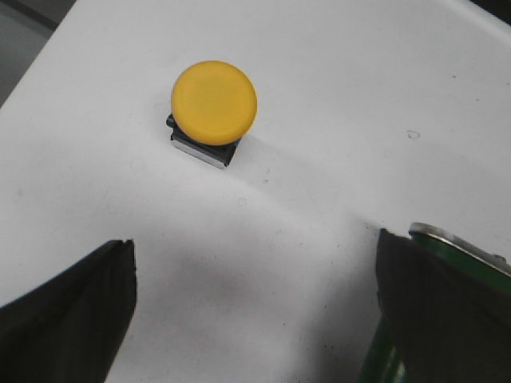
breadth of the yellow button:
4 cm
